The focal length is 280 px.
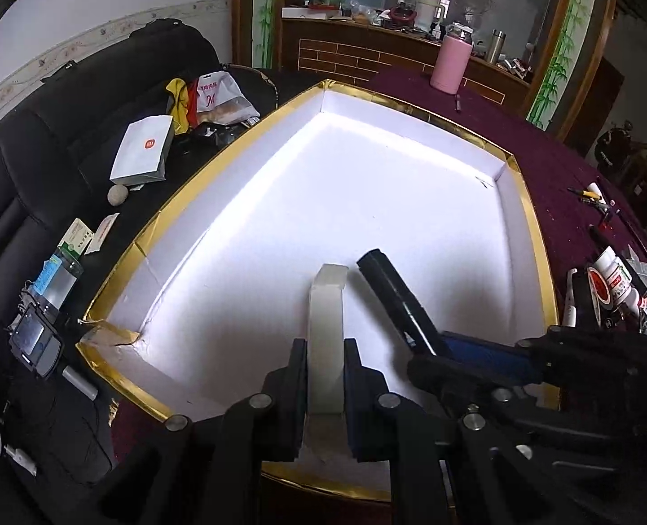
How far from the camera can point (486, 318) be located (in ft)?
0.524

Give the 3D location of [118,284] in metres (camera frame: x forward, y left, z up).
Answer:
(0.102, 0.095, -0.009)

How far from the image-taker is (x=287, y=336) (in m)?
0.138

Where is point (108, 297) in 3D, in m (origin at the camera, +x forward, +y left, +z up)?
(0.096, 0.097, -0.015)

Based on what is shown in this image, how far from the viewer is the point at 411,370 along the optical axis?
11.6 cm

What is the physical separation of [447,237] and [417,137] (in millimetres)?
139

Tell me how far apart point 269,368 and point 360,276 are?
7.4cm

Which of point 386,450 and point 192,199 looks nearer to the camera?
point 386,450

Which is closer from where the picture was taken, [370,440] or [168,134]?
[370,440]

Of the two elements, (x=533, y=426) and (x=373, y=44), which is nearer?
(x=533, y=426)

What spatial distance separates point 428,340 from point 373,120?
24.8cm

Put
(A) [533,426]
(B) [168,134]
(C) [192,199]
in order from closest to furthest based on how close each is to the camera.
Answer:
(A) [533,426], (C) [192,199], (B) [168,134]

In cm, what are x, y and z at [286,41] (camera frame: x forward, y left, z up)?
(102.5, 18.3, 109.3)

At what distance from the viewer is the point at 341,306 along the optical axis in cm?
11.8

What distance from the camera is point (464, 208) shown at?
0.223 meters

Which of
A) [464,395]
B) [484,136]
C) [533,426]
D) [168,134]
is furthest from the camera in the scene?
[168,134]

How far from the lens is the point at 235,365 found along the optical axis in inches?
4.93

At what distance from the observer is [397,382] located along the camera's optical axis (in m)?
0.128

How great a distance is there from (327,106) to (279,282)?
0.225 m

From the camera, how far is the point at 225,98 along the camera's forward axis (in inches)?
33.41

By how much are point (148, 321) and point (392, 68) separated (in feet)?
2.357

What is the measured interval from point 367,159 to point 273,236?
125mm

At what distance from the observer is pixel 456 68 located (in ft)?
1.456
